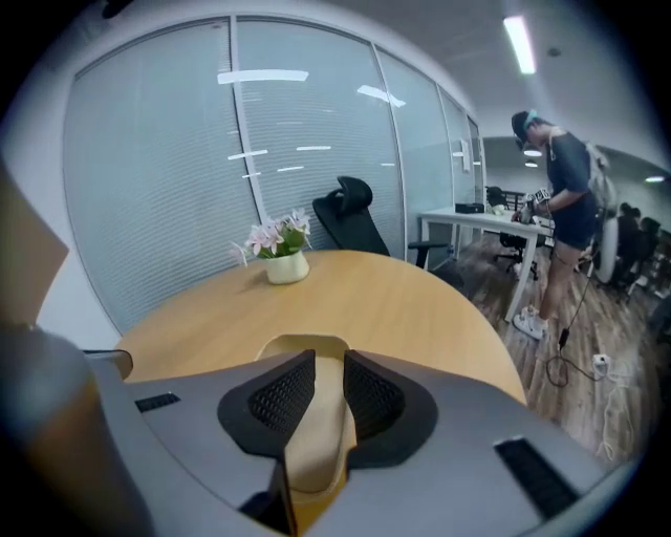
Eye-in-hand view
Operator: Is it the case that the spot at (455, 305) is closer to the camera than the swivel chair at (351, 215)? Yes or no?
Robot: Yes.
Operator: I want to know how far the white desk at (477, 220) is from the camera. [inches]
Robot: 34.0
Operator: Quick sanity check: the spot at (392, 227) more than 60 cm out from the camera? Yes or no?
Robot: Yes.
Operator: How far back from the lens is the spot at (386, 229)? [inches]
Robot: 45.0
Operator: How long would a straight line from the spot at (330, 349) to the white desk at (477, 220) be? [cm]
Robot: 129.5
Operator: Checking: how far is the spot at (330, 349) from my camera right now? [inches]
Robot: 7.5
